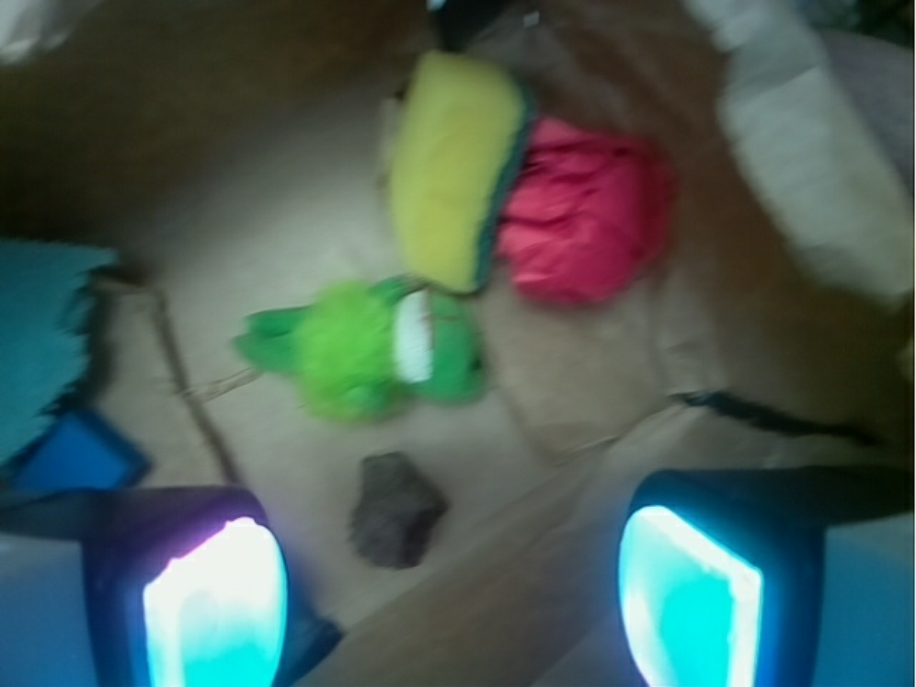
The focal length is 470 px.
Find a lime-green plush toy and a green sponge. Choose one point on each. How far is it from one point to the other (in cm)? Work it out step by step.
Lime-green plush toy: pixel (365, 352), depth ~ 14.4 cm
Green sponge: pixel (451, 165), depth ~ 12.7 cm
Difference across the image ~ 5.7 cm
Depth difference = 14.4 - 12.7 = 1.7 cm
Straight-line distance = sqrt(difference across the image**2 + depth difference**2) = sqrt(5.7**2 + 1.7**2) = 5.9 cm
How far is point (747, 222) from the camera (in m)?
0.119
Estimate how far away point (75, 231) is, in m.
0.161
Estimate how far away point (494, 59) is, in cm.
16.3
